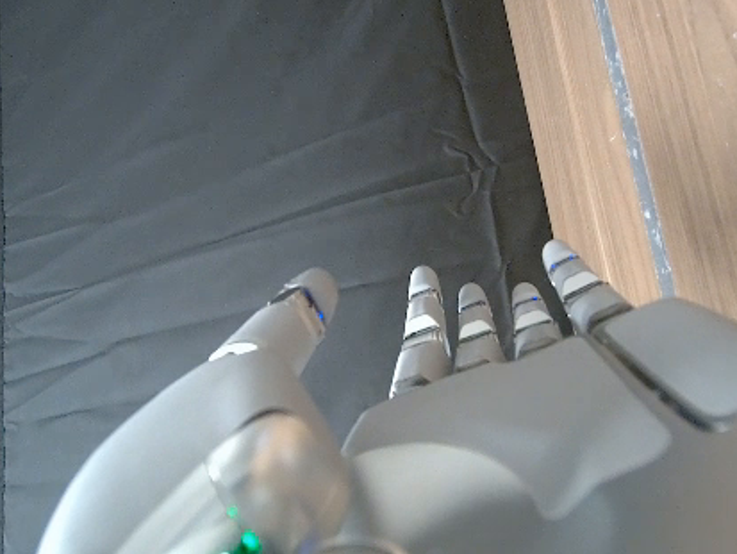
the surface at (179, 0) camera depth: 67.0 centimeters.
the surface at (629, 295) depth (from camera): 28.9 centimeters.
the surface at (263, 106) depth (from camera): 59.9 centimeters.
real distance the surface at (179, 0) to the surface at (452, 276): 59.5 centimeters.
